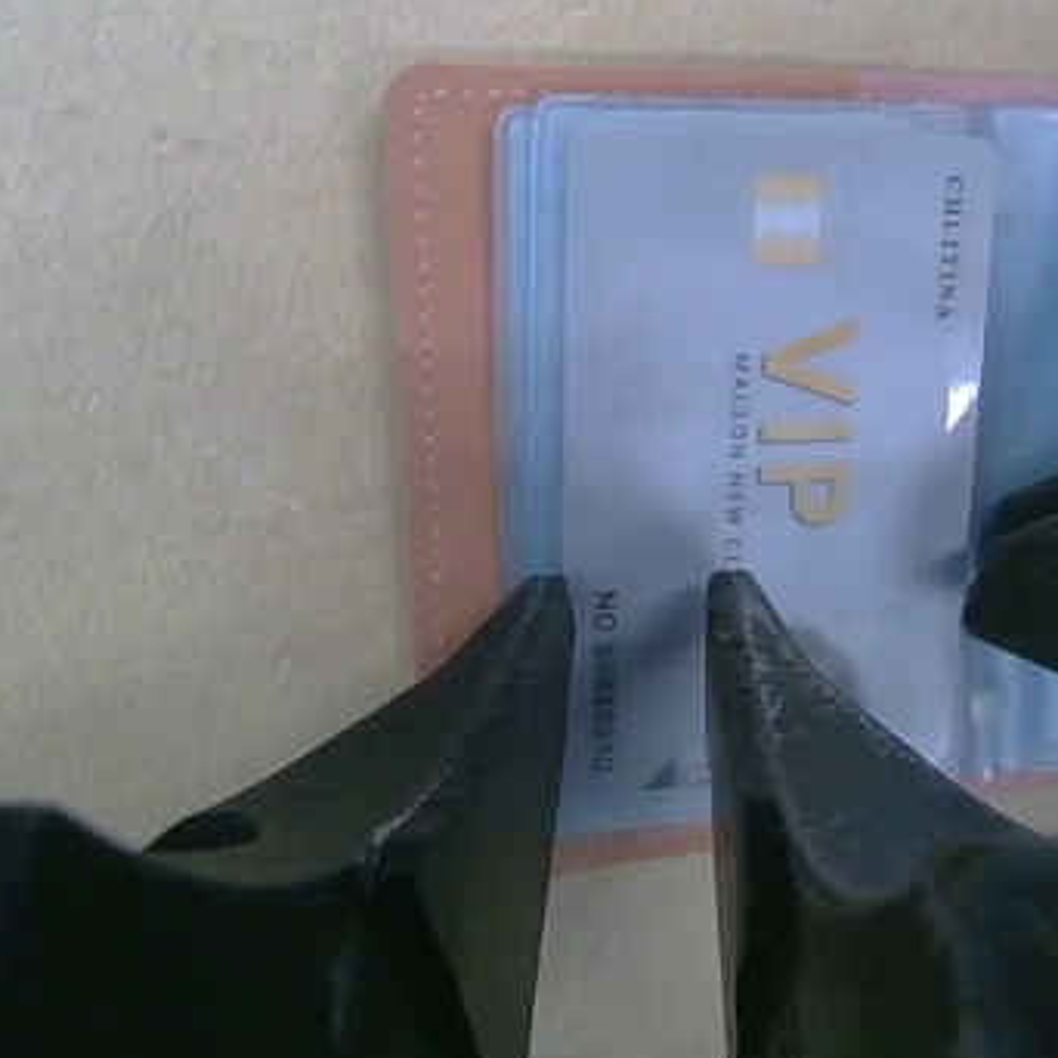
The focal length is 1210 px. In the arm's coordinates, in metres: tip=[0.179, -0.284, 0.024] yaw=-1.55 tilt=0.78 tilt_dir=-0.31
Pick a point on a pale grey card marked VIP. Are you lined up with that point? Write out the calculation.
Pale grey card marked VIP: at (781, 286)
Going straight down, the gripper lands at: (617, 581)
Error right in the image: about 0.023 m
Error up in the image: about 0.038 m
Image right, in the arm's axes = (cos(yaw), sin(yaw)) = (cos(-1.55), sin(-1.55)) = (0.021, -1.000)
Image up, in the arm's axes = (-sin(yaw), cos(yaw)) = (1.000, 0.021)
Move = error right * image right + error up * image up = 0.023 * (0.021, -1.000) + 0.038 * (1.000, 0.021) = (0.038, -0.022) m
New position = tip + move = (0.179, -0.284) + (0.038, -0.022) = (0.217, -0.306) m
Length of the move = sqrt(0.038^2 + (-0.022)^2) = 0.044 m
Lined up (within 0.02 m)? 0.044 >= 0.02, so no
